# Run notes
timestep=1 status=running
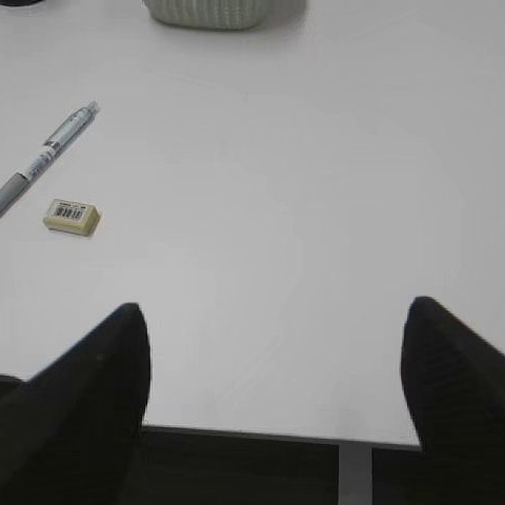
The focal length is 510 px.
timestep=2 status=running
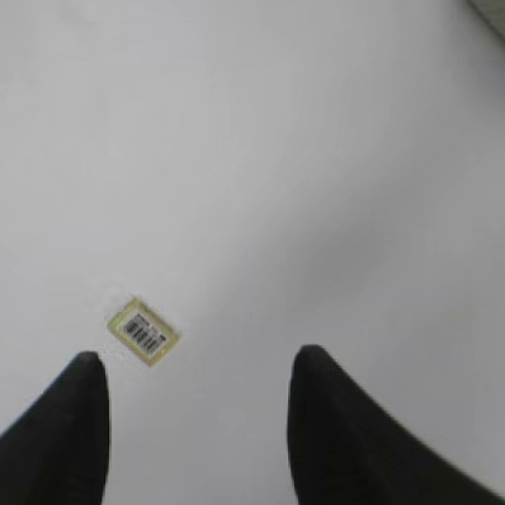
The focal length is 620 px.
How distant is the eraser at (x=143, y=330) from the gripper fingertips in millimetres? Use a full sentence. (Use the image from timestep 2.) The distance from the fingertips to the eraser at (x=143, y=330) is 204 millimetres.
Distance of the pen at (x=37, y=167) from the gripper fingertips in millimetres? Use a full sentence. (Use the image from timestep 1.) The gap from the gripper tips to the pen at (x=37, y=167) is around 357 millimetres.
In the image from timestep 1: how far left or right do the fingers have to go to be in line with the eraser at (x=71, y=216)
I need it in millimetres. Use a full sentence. With respect to the gripper tips, the lateral displacement of the eraser at (x=71, y=216) is 148 millimetres left.
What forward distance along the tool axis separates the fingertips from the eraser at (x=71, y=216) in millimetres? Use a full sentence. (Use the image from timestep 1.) Looking down the gripper's axis, the fingertips are behind the eraser at (x=71, y=216) by 256 millimetres.
